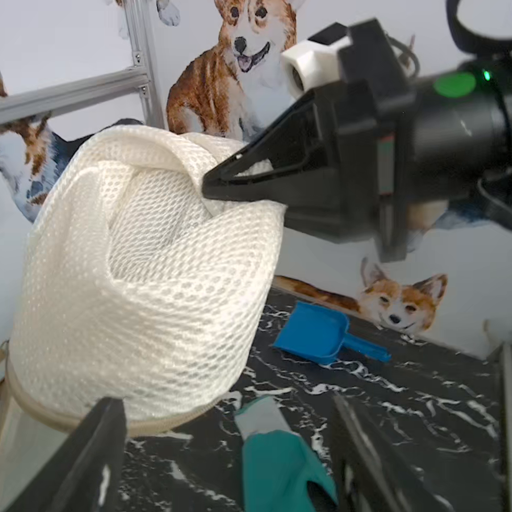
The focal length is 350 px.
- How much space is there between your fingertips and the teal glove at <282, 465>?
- 449 mm
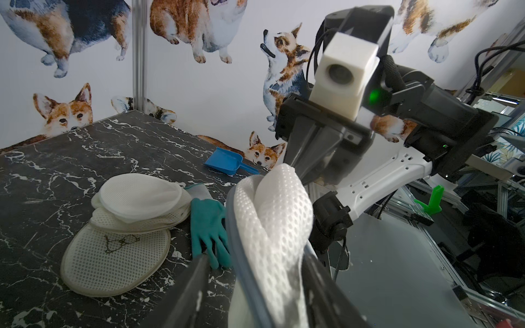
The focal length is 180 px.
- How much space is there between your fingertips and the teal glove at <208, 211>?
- 396 mm
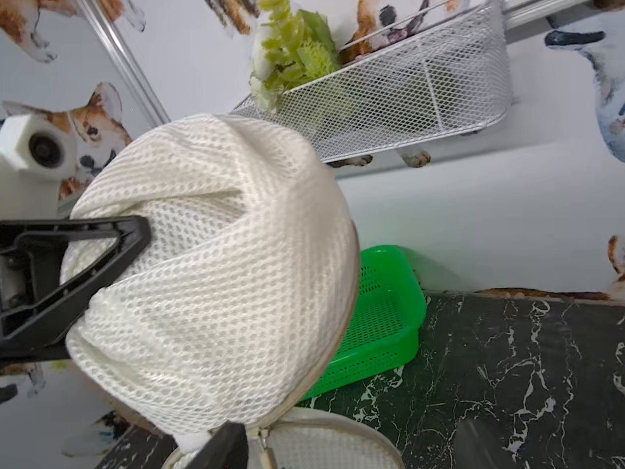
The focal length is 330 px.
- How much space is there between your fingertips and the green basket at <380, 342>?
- 421 mm
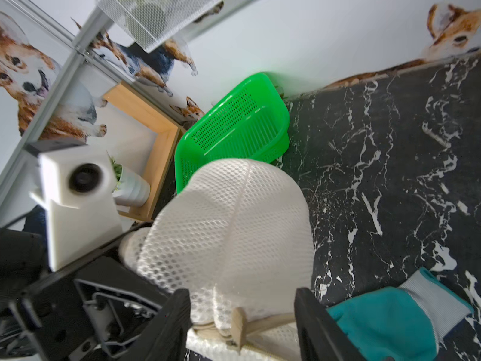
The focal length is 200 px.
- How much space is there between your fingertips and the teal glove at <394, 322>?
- 345 mm
